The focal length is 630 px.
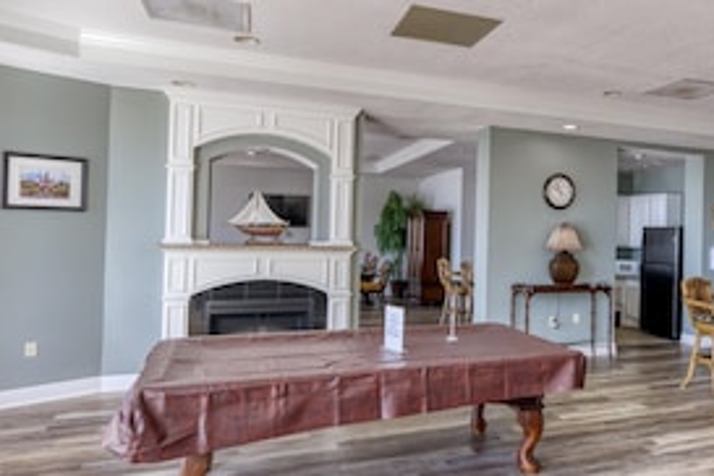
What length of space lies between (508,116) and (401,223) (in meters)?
6.59

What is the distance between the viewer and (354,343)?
147 inches

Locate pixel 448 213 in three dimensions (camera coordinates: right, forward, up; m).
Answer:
(1.92, 12.26, 0.50)

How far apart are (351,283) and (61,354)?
2.30 metres

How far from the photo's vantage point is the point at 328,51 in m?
4.74

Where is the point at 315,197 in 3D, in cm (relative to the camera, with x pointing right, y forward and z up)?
(-30, 609, 39)

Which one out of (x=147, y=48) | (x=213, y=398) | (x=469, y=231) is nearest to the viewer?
(x=213, y=398)

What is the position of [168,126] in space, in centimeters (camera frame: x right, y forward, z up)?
(-146, 576, 94)

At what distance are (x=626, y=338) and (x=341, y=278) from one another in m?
4.08

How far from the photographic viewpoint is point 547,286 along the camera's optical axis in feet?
21.6

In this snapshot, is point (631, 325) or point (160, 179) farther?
point (631, 325)

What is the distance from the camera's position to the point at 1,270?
535 centimetres

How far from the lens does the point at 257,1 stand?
12.6 feet

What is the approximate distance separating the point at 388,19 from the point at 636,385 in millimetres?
3779

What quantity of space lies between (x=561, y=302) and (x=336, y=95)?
3432mm

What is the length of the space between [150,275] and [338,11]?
300 cm

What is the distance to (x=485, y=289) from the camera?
6614mm

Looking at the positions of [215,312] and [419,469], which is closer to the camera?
[419,469]

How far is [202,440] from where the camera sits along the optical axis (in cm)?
285

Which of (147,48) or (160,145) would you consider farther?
(160,145)

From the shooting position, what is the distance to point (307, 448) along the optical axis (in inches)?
160

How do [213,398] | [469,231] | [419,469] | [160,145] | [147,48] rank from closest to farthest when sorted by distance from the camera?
[213,398], [419,469], [147,48], [160,145], [469,231]

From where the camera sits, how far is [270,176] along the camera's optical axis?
873cm
